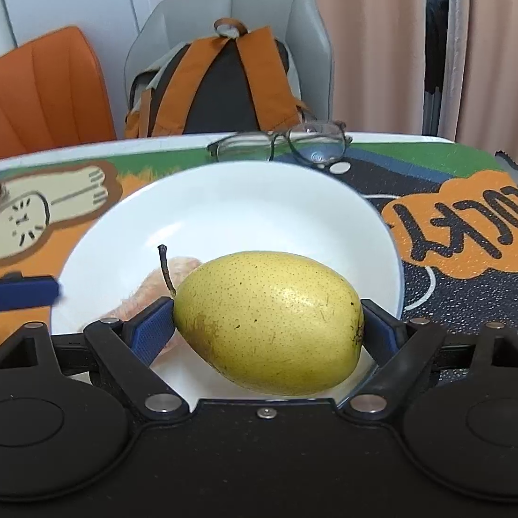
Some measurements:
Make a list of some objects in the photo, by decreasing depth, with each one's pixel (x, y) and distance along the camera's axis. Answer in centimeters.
1. orange and black backpack: [236, 78]; 59.1 cm
2. eyeglasses: [318, 143]; 33.3 cm
3. white plate: [207, 212]; 25.7 cm

